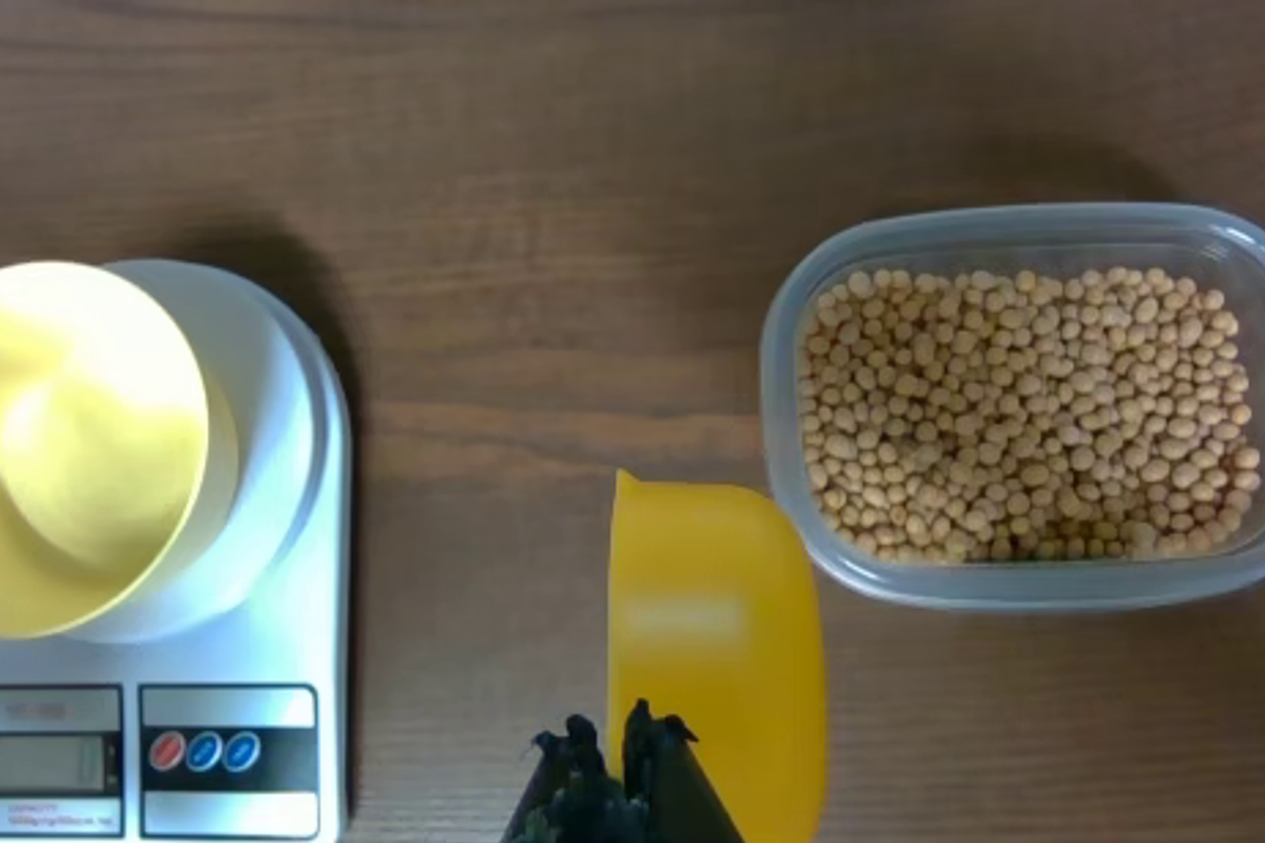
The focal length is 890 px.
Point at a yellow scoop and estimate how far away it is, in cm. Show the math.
Location: (713, 641)
Edges: (609, 674), (822, 674)
Span in the image = 822 - 609 = 213 px
Actual span: about 2.7 cm
Distance from the camera = focal length * actual span / span in the image = 890 * 2.7 / 213 = 11.3 cm
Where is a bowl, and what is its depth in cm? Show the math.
Location: (1058, 242)
Edges: (1047, 207), (1059, 609)
Span in the image = sqrt((1059 - 1047)^2 + (609 - 207)^2) = 402 px
Actual span: about 12.0 cm
Distance from the camera = focal length * actual span / span in the image = 890 * 12.0 / 402 = 26.6 cm
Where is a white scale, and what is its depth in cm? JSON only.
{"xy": [146, 726], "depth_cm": 32.0}
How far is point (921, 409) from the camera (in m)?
0.28
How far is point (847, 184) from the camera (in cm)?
35.1
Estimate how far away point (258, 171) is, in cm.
37.5
